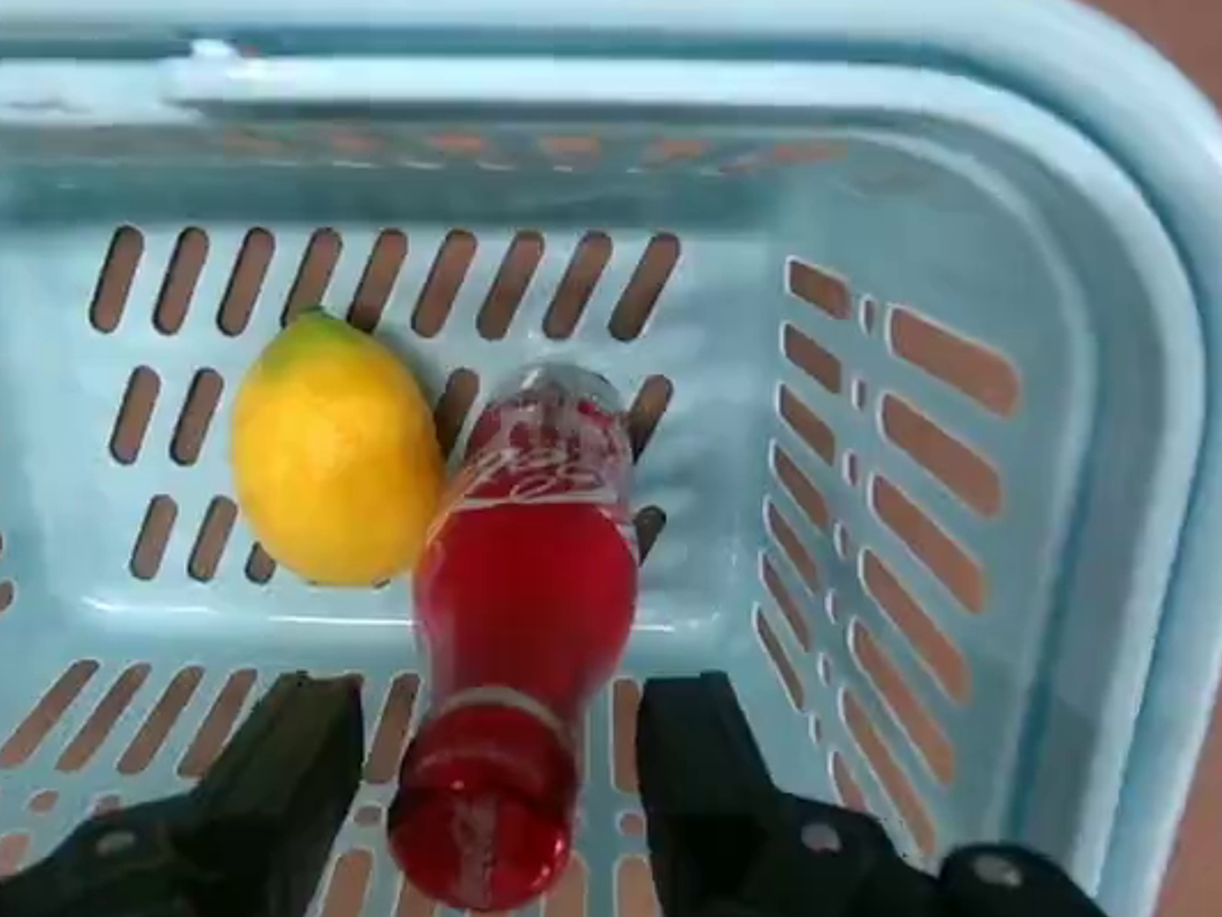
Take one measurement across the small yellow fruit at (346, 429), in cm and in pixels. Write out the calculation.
Real size ≈ 7.3 cm
Edge pixels: (286, 566), (383, 345)
Size in pixels = √((383 - 286)² + (566 - 345)²) = 241 px
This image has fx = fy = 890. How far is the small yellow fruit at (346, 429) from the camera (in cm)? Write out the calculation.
Depth = focal length × real size / size in pixels = 890 × 7.3 / 241 = 27.0 cm
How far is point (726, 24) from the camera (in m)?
0.101
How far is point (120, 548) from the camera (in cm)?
32.5
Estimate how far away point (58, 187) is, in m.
0.282
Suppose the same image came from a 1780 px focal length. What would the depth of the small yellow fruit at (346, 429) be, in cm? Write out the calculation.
Depth = focal length × real size / size in pixels = 1780 × 7.3 / 241 = 53.9 cm
